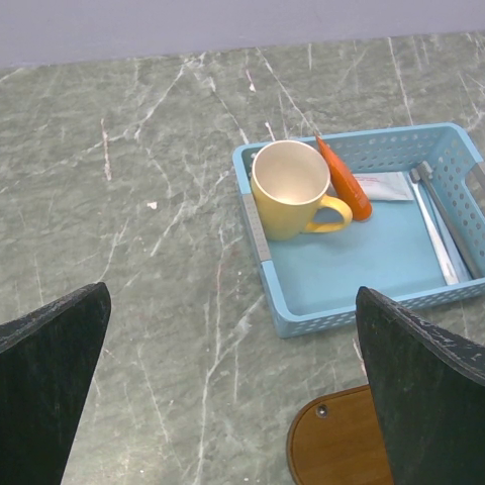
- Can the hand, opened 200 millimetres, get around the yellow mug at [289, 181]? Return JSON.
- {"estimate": true}
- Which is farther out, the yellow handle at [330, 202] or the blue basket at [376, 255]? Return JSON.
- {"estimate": "blue basket"}
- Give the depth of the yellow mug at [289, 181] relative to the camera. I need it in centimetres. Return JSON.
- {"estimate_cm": 46.3}
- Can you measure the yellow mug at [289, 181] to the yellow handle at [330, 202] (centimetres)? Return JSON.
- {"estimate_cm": 5.1}
